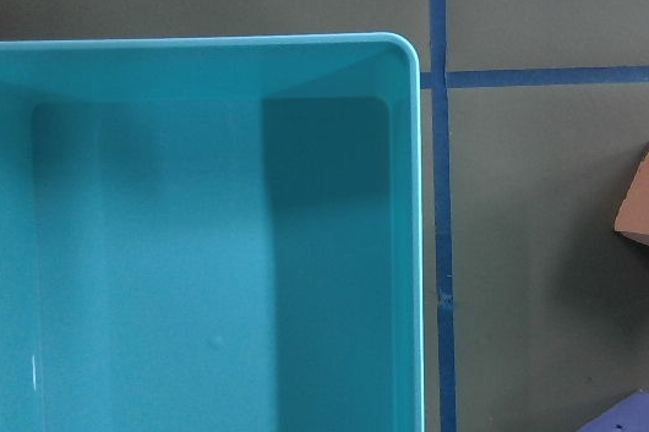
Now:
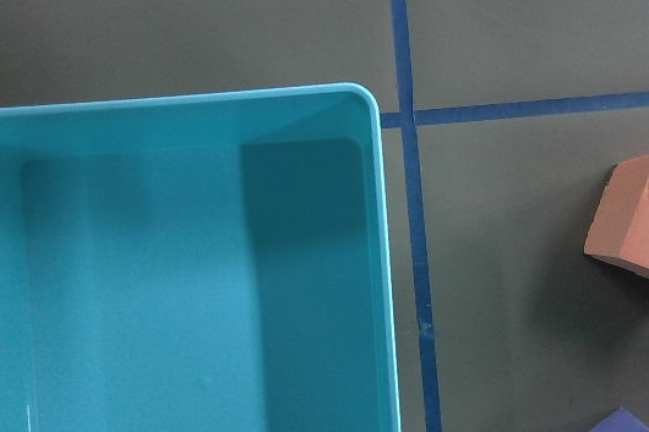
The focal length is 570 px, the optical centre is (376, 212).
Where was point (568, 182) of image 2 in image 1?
[602, 156]
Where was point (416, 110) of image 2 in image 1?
[449, 72]
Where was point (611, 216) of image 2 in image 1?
[648, 192]
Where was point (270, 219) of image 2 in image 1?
[289, 178]
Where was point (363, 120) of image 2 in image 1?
[398, 76]
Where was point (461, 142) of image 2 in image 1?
[493, 107]
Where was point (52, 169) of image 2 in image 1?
[62, 114]
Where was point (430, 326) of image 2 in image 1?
[449, 297]
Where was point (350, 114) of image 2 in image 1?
[384, 69]
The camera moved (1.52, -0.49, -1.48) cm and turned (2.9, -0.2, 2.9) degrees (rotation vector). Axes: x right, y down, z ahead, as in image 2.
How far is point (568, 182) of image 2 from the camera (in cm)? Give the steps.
In image 1: (602, 156)
Lens distortion: small
With the camera's turn undone = (602, 156) rotated by (-2.9, 0.2, -2.9) degrees = (601, 174)
Shift in x = 601 - 568 = 33 px
Pixels from centre = 601 - 376 = 225 px
Depth = (focal length * move right - pixels from centre * move ahead) / shift = (570 * 1.52 - 225 * (-1.48)) / 33 = (866.4 - (-333)) / 33 = 1199.4 / 33 = 36.3 cm
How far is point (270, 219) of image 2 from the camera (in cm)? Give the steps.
In image 1: (289, 178)
Lens distortion: small
With the camera's turn undone = (289, 178) rotated by (-2.9, 0.2, -2.9) degrees = (290, 211)
Shift in x = 290 - 270 = 20 px
Pixels from centre = 290 - 376 = -86 px
Depth = (focal length * move right - pixels from centre * move ahead) / shift = (570 * 1.52 - (-86) * (-1.48)) / 20 = (866.4 - 127.28) / 20 = 739.12 / 20 = 37.0 cm
